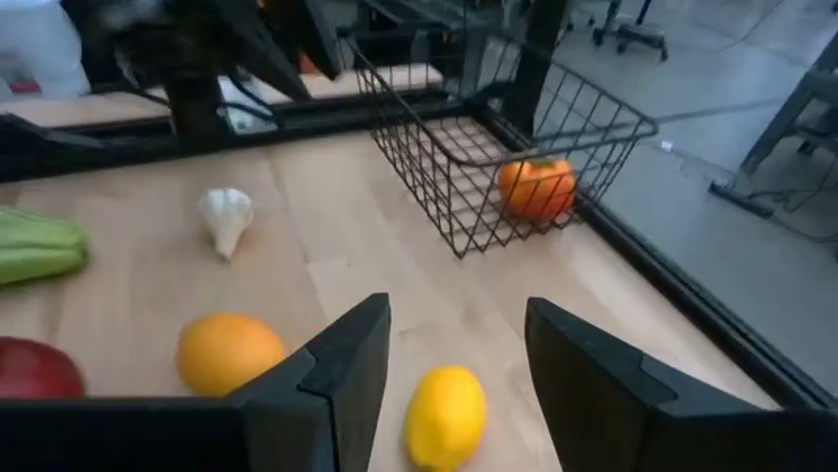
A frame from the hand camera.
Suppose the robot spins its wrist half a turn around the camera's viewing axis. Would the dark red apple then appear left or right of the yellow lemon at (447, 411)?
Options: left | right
right

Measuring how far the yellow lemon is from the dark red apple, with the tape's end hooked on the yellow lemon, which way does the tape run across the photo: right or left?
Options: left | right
left

